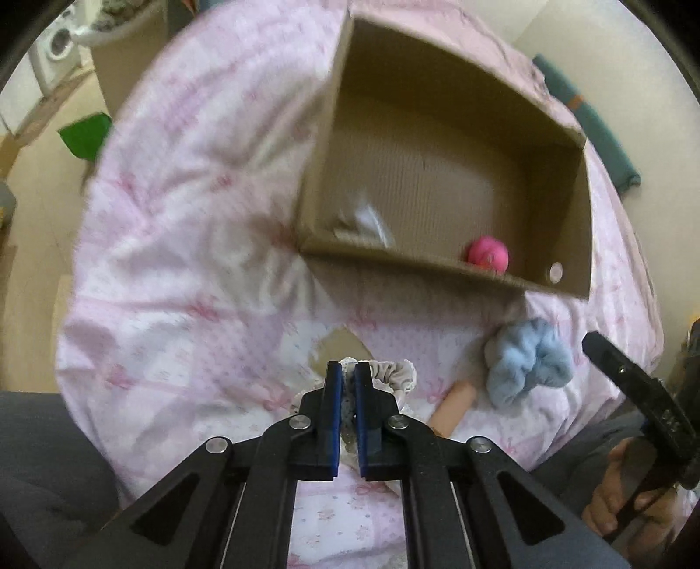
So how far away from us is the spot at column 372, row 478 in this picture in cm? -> Around 6.7 centimeters
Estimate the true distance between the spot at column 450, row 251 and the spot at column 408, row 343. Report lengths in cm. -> Around 10.5 centimeters
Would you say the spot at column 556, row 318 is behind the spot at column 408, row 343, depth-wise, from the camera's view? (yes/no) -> Yes
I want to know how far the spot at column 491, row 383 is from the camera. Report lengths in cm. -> Around 20.9 centimeters
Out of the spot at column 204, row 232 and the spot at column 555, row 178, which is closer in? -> The spot at column 204, row 232
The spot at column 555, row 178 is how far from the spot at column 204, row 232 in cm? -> Around 38.2 centimeters
